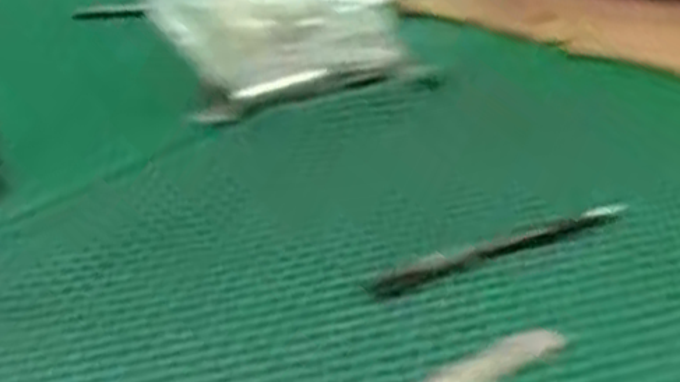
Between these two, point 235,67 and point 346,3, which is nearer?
point 235,67

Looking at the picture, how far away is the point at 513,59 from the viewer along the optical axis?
2.582ft

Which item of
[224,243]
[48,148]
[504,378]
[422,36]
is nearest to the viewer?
[504,378]

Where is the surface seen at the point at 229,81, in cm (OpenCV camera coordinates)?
(-8.0, -8.0, 73.7)

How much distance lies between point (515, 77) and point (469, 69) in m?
0.036

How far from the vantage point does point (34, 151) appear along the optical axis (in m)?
1.295

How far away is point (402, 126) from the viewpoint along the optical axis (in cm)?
76.4

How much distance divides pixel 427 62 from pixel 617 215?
0.842 feet

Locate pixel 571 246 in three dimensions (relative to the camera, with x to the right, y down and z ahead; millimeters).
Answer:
(125, 30, 560)

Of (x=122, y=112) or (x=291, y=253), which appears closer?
(x=291, y=253)

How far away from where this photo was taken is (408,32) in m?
0.812

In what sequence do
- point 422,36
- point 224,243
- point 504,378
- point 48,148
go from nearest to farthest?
point 504,378, point 224,243, point 422,36, point 48,148

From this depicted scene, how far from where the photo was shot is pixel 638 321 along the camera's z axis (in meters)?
0.503

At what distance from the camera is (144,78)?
139.4 cm

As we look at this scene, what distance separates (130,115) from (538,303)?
0.991 meters

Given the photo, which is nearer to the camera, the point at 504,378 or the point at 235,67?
the point at 504,378

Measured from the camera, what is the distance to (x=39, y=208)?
667 millimetres

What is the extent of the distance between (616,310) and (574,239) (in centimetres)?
6.6

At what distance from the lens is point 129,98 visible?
4.575 feet

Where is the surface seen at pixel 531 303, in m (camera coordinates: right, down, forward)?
(0.096, 0.057, 0.517)

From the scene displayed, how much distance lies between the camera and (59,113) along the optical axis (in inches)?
51.47
